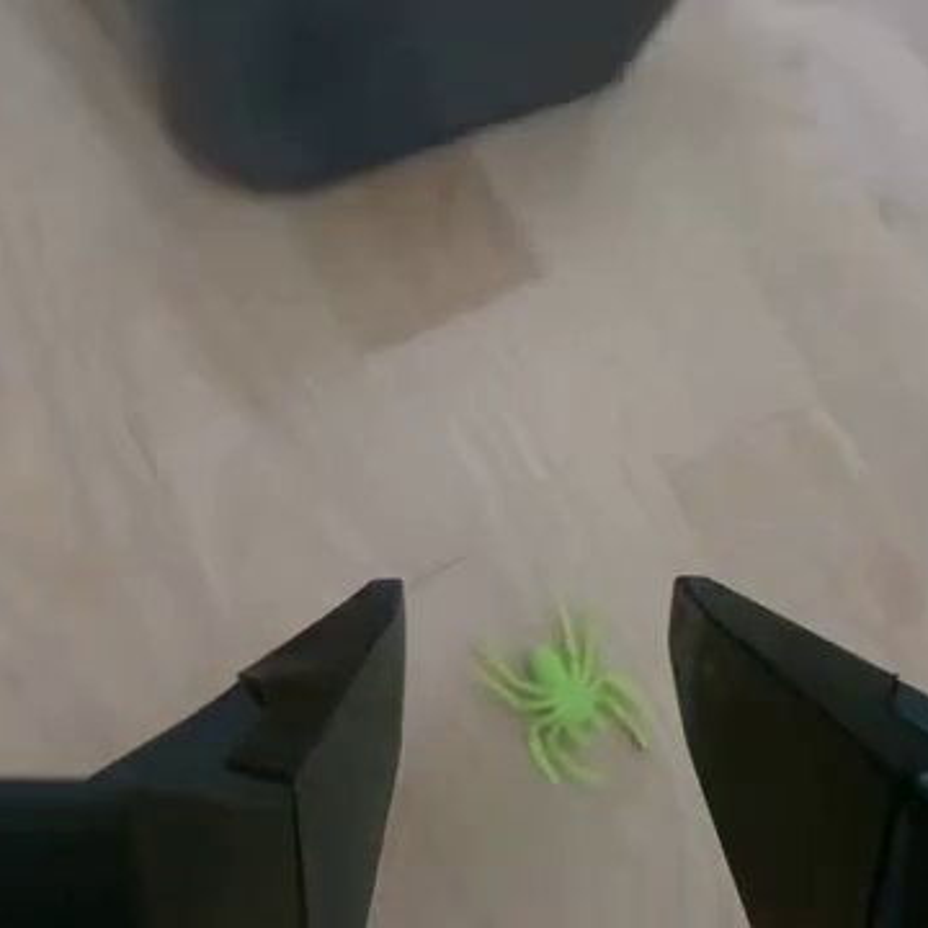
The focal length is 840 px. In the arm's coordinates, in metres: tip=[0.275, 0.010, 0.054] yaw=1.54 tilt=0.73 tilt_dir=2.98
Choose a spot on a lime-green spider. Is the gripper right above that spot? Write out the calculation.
Lime-green spider: at (563, 697)
Where the gripper would land: (461, 673)
Offset right in the image ≈ 0.021 m
Offset up in the image ≈ -0.004 m
Image right, in the arm's axes = (cos(yaw), sin(yaw)) = (cos(1.54), sin(1.54)) = (0.031, 1.000)
Image up, in the arm's axes = (-sin(yaw), cos(yaw)) = (-1.000, 0.031)
Move = offset right × image right + offset up × image up = 0.021 × (0.031, 1.000) + (-0.004) × (-1.000, 0.031) = (0.005, 0.021) m
Goal = tip + move = (0.275, 0.010) + (0.005, 0.021) = (0.280, 0.031) m
Distance to move = √(0.005² + 0.021²) = 0.022 m
Lined up (within 0.02 m)? 0.022 ≥ 0.02, so no
